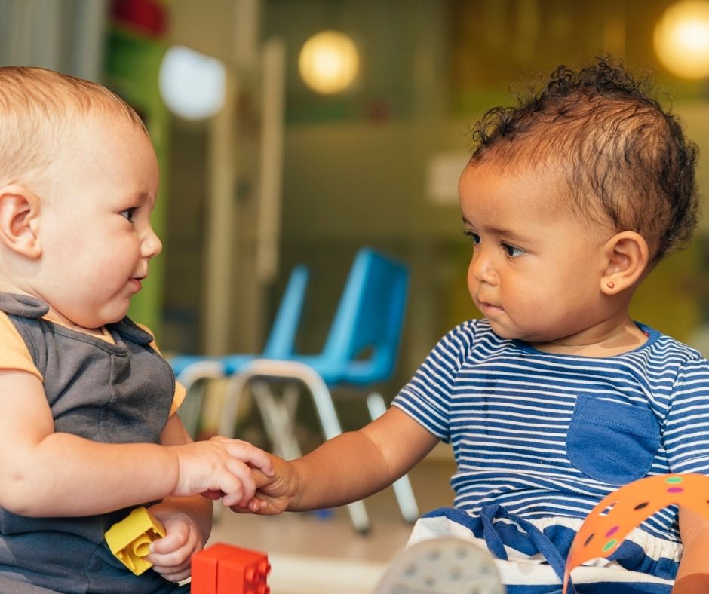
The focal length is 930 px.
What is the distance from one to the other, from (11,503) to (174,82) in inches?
150

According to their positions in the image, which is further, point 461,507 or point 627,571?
point 461,507

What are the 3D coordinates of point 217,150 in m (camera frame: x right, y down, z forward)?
(-0.68, -0.73, 4.60)

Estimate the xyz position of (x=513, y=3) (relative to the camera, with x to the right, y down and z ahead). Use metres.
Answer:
(0.82, -1.52, 4.82)

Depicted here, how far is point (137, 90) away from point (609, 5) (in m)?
2.47

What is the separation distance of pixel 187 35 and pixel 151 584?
3933mm

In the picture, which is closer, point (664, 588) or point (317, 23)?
point (664, 588)

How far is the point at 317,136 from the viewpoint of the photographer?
16.4 feet

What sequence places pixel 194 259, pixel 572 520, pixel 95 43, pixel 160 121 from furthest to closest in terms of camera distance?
pixel 194 259 → pixel 160 121 → pixel 95 43 → pixel 572 520

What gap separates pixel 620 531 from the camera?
64 centimetres

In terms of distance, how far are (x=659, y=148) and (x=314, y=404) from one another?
4.07m

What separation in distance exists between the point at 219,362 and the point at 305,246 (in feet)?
7.46

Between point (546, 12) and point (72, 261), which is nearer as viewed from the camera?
point (72, 261)

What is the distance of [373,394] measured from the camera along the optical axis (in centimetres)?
279

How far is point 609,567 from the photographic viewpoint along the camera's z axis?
750 mm

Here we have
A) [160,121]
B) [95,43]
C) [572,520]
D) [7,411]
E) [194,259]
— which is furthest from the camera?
[194,259]

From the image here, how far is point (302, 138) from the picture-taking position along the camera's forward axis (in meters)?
5.02

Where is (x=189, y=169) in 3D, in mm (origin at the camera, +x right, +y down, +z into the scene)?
(-788, -611, 4445)

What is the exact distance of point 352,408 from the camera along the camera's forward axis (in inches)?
187

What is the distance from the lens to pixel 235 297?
191 inches

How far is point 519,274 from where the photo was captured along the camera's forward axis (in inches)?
34.4

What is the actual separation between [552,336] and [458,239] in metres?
3.91

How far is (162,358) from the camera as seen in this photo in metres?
0.83
